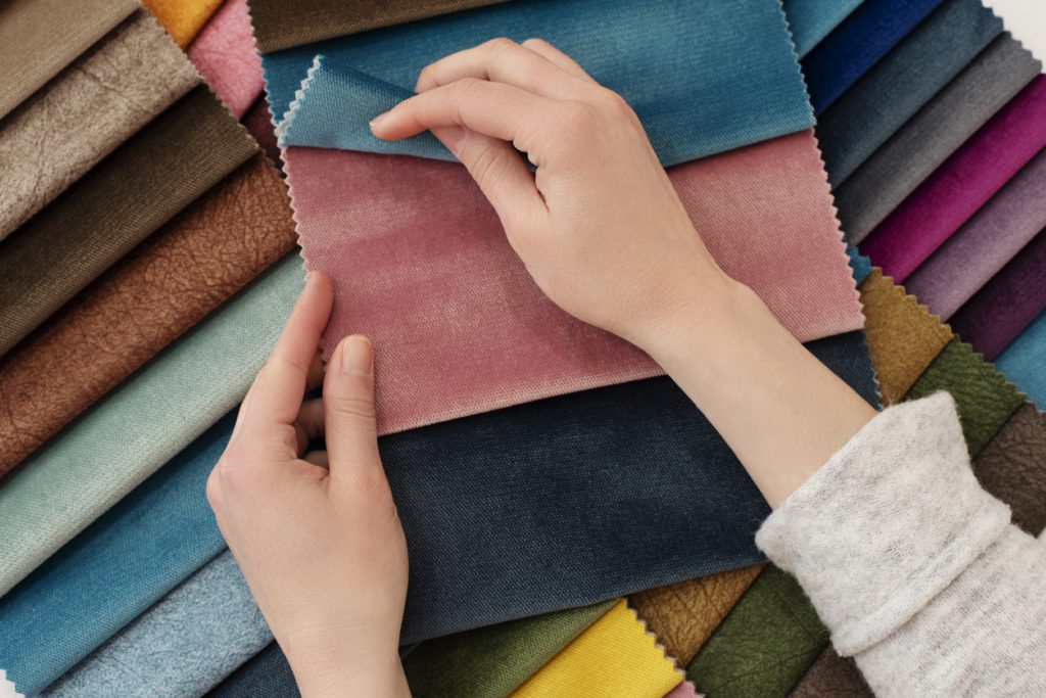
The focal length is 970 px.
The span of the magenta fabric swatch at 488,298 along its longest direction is 21.0cm.
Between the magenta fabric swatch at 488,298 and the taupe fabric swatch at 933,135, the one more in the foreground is the magenta fabric swatch.
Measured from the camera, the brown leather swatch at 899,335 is 41.7cm away.
